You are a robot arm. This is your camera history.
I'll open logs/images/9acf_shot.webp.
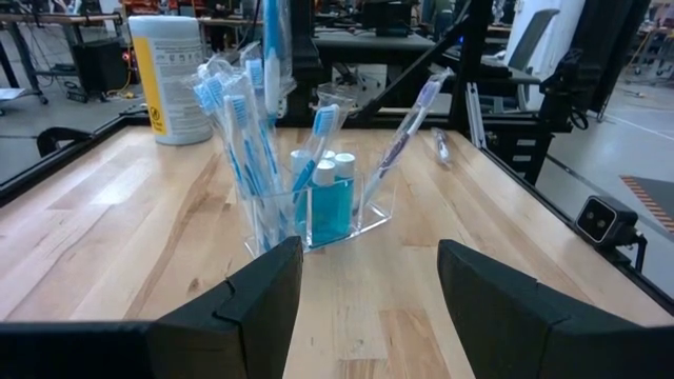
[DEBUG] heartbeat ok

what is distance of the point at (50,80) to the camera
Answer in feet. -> 12.4ft, roughly.
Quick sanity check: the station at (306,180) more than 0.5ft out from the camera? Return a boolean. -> True
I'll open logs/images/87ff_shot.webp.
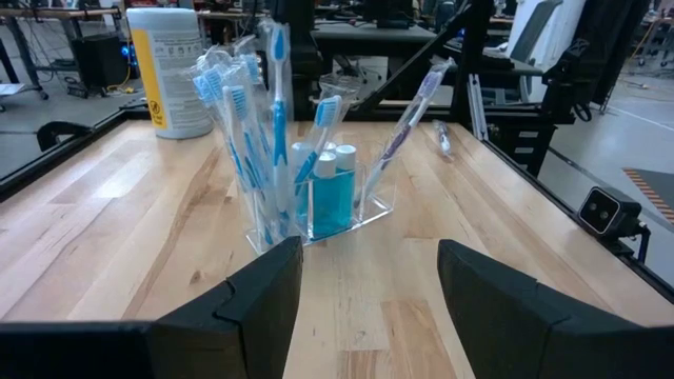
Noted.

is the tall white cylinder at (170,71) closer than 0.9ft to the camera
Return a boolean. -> False
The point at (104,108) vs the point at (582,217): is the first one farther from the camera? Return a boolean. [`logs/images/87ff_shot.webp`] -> True
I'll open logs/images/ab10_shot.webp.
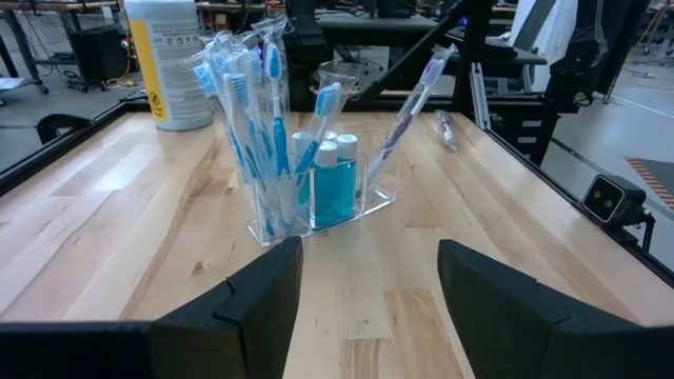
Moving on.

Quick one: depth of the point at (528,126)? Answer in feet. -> It's 2.8ft away.
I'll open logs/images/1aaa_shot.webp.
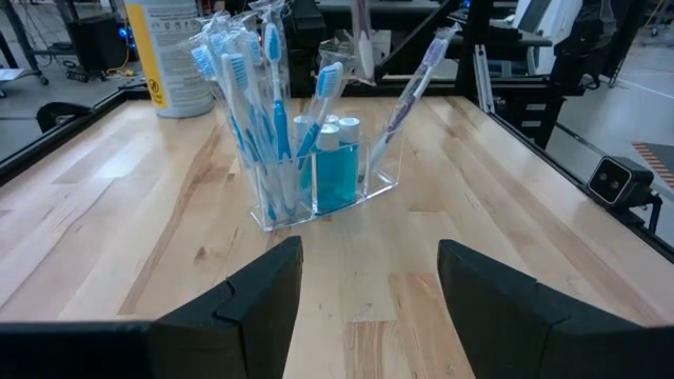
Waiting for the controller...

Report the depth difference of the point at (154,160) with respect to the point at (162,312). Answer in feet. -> The gap is 0.7ft.
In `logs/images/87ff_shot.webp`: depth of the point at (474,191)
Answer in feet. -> About 1.7ft.
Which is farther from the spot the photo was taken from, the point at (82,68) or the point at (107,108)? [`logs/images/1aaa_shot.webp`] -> That's the point at (82,68).
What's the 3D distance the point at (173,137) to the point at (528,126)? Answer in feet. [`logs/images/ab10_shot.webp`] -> Roughly 2.7ft in a straight line.
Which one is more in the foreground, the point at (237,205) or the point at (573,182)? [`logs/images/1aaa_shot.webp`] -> The point at (237,205), by the look of it.
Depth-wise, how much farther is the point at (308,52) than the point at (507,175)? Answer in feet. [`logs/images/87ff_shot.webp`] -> Just about 0.4ft.
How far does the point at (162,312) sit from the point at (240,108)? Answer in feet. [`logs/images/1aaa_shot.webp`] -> Just about 0.6ft.
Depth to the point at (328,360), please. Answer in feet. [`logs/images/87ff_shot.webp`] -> The depth is 0.9ft.
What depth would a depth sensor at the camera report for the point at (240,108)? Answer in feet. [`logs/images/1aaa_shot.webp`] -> Roughly 0.9ft from the viewpoint.
